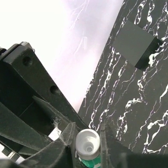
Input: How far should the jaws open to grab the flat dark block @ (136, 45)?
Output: 3.9 in
